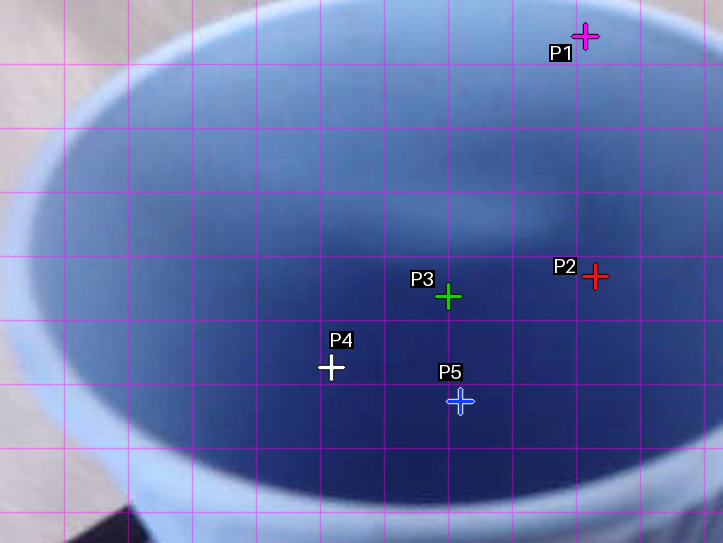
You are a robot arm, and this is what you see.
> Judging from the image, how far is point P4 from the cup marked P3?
21 millimeters
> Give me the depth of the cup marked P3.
134 millimeters
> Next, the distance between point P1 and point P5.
62 millimeters
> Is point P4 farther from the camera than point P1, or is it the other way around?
point P4
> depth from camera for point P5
143 millimeters
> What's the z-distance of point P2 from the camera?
123 millimeters
